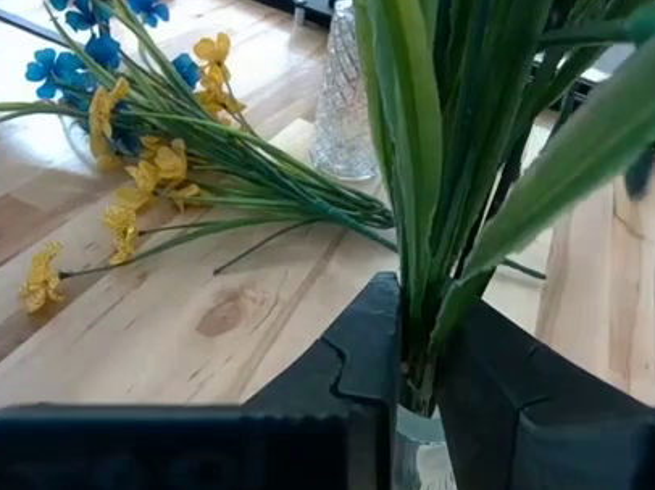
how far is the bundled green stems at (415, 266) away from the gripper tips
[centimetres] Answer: 1.9 centimetres
